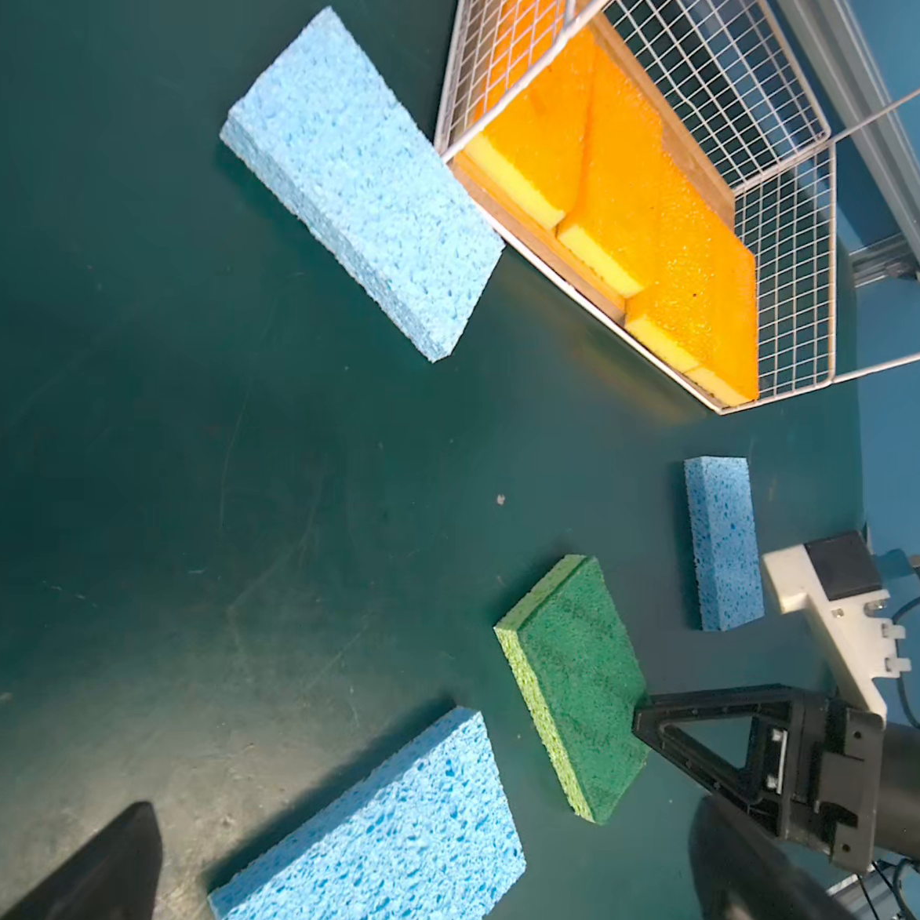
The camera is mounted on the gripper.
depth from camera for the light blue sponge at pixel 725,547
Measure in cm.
Roughly 38.5 centimetres

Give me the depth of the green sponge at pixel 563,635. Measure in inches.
Roughly 10.5 inches

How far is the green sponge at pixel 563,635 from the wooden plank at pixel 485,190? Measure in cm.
Roughly 21.3 centimetres

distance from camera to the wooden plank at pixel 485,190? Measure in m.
Roughly 0.266 metres

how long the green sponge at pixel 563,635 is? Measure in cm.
Roughly 11.7 centimetres

